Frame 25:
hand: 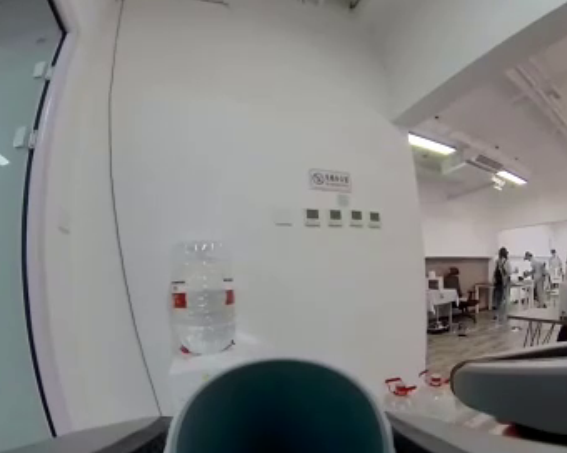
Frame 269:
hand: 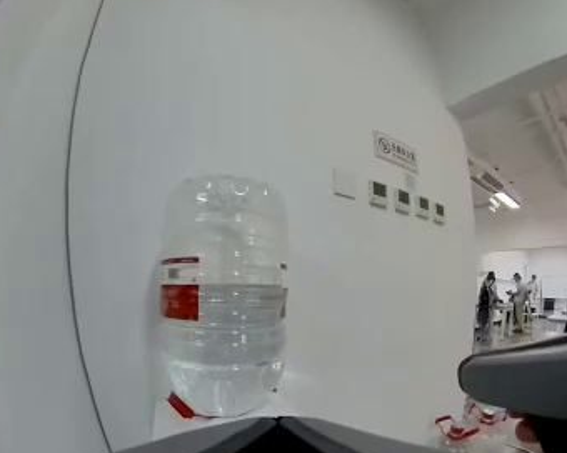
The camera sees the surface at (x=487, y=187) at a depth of 3.9 meters.
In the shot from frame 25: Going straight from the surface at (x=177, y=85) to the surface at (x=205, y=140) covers 0.4 meters.
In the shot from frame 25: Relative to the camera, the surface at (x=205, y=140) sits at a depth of 1.3 meters.
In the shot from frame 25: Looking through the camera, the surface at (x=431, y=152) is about 4.2 meters away.
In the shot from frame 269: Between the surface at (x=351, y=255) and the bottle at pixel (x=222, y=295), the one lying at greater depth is the surface at (x=351, y=255).
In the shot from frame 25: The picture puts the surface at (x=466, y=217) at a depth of 4.7 meters.
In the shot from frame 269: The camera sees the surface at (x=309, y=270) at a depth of 0.7 meters.
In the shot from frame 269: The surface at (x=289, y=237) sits 0.7 meters from the camera.
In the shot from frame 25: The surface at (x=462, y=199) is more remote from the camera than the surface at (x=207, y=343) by 3.9 meters.
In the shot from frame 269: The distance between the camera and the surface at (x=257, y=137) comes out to 0.7 meters.
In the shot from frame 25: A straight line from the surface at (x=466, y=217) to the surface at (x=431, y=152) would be 1.7 meters long.
